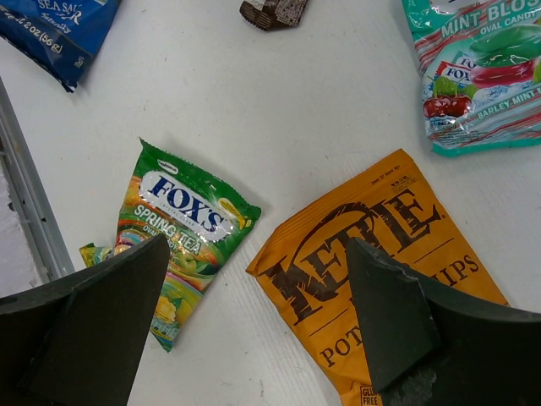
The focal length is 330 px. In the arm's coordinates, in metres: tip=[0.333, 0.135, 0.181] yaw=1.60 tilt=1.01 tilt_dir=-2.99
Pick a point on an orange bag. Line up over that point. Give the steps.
Orange bag: pixel (387, 206)
Where the gripper would land: (294, 245)
Offset right in the image ≈ 0.075 m
Offset up in the image ≈ 0.031 m
Image right, in the arm's axes = (cos(yaw), sin(yaw)) = (cos(1.60), sin(1.60)) = (-0.029, 1.000)
Image up, in the arm's axes = (-sin(yaw), cos(yaw)) = (-1.000, -0.029)
Move = offset right · image right + offset up · image up = 0.075 · (-0.029, 1.000) + 0.031 · (-1.000, -0.029) = (-0.033, 0.074) m
New position = tip + move = (0.333, 0.135) + (-0.033, 0.074) = (0.300, 0.209) m
Distance to move = √((-0.033)² + 0.074²) = 0.081 m
Lined up before moving (within 0.02 m)? 0.081 ≥ 0.02, so no
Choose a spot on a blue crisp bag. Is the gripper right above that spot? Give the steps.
Blue crisp bag: pixel (61, 34)
Where the gripper would land: (294, 245)
Offset right in the image ≈ -0.241 m
Offset up in the image ≈ 0.215 m
Image right, in the arm's axes = (cos(yaw), sin(yaw)) = (cos(1.60), sin(1.60)) = (-0.029, 1.000)
Image up, in the arm's axes = (-sin(yaw), cos(yaw)) = (-1.000, -0.029)
Move = offset right · image right + offset up · image up = -0.241 · (-0.029, 1.000) + 0.215 · (-1.000, -0.029) = (-0.208, -0.247) m
New position = tip + move = (0.333, 0.135) + (-0.208, -0.247) = (0.125, -0.112) m
Distance to move = √((-0.208)² + (-0.247)²) = 0.323 m
Lined up (within 0.02 m)? 0.323 ≥ 0.02, so no
